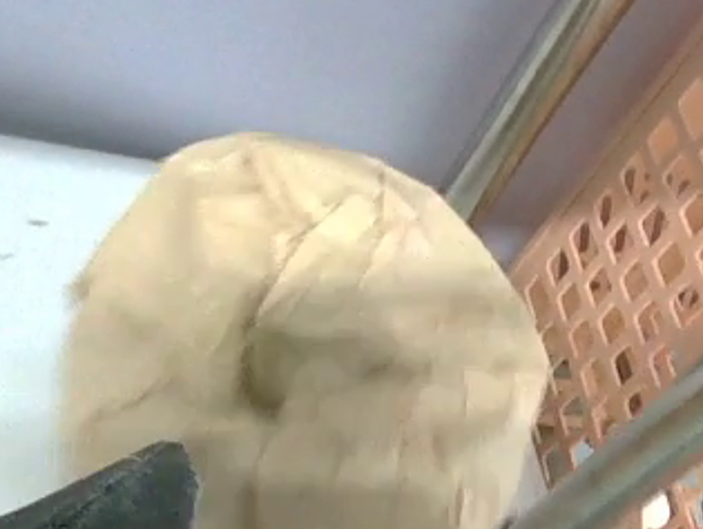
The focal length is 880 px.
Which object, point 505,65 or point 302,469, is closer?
point 302,469

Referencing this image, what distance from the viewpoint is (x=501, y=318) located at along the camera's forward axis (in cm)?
20.7

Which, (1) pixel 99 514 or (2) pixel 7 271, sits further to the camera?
(2) pixel 7 271

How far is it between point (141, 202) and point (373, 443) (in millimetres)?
75

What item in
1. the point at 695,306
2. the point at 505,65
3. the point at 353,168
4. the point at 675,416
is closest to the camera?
the point at 353,168

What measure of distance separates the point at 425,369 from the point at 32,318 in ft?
0.580

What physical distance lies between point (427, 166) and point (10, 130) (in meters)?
0.175

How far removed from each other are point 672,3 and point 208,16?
0.605ft

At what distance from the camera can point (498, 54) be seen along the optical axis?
372 millimetres

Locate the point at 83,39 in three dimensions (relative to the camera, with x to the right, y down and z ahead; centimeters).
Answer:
(-9.8, -8.3, 35.4)

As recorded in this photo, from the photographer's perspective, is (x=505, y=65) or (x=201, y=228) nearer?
(x=201, y=228)

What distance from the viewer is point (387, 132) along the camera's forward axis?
40.0 cm

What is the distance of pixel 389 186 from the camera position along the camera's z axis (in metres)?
0.217

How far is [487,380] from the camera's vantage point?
0.196 m

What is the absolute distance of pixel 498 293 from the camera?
0.699ft

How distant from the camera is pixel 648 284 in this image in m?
0.341

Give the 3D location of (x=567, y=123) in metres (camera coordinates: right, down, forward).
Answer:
(0.099, -0.064, 0.398)

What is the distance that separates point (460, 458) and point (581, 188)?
230mm

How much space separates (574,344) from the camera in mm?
379

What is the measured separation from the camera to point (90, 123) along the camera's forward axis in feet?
1.254

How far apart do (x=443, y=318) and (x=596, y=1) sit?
0.178 metres

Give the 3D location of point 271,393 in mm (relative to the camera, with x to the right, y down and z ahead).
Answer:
(-17, 27, 187)

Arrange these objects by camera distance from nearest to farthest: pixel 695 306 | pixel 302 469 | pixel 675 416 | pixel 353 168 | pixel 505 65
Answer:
pixel 302 469
pixel 353 168
pixel 675 416
pixel 695 306
pixel 505 65
